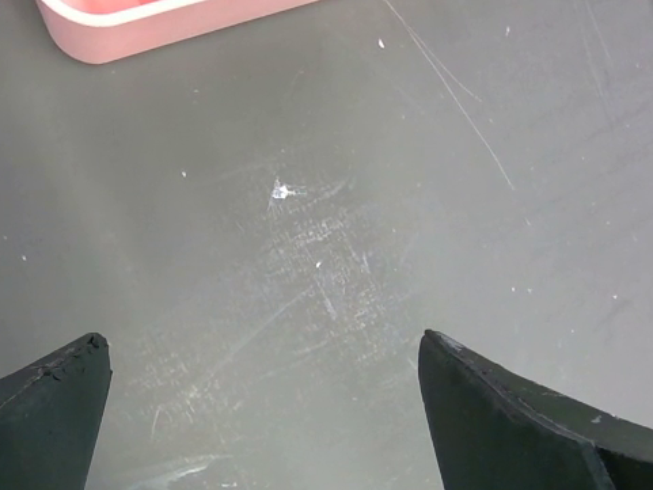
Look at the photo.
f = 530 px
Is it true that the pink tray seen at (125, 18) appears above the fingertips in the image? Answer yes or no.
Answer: yes
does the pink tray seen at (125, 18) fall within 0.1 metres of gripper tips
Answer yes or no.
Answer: no
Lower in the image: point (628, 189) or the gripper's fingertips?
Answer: the gripper's fingertips
